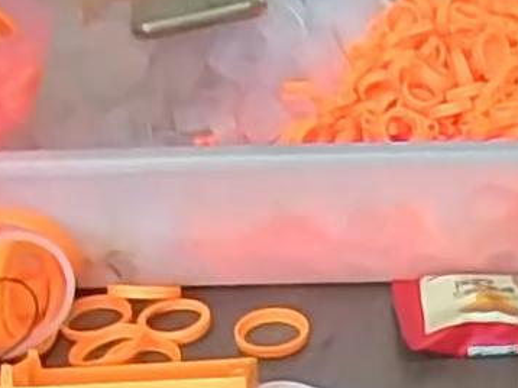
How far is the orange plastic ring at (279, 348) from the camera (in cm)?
44.3
